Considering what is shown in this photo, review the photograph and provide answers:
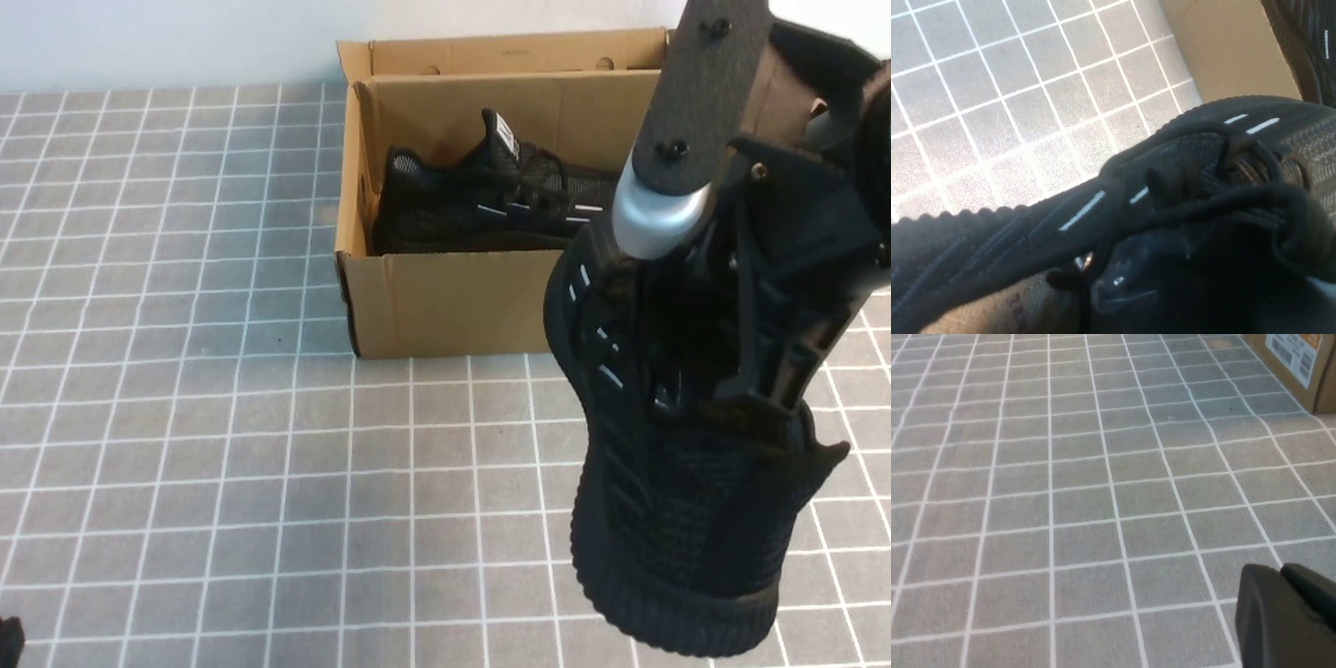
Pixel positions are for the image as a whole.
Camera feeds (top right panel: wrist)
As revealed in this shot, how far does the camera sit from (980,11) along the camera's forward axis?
37.6 cm

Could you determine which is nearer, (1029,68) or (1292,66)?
(1029,68)

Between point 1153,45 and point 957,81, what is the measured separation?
190 millimetres

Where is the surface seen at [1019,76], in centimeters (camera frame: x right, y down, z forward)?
(-7.9, -8.6, 37.8)

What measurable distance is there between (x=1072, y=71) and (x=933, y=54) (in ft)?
0.395

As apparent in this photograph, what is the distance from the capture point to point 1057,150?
0.379 m

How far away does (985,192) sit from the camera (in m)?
0.357

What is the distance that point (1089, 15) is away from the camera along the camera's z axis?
1.328 feet

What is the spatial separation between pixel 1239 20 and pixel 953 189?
0.268 metres

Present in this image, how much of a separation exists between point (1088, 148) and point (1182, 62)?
0.136 meters

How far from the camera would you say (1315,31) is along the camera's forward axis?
400 mm

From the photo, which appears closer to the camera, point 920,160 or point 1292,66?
point 920,160

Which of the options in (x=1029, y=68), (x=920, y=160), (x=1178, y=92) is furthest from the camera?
(x=1178, y=92)

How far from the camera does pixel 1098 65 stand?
40.1cm

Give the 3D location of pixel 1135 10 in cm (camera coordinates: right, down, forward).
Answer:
(2.8, -16.0, 41.9)

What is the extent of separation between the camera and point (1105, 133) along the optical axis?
0.395m

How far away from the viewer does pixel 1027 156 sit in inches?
14.61
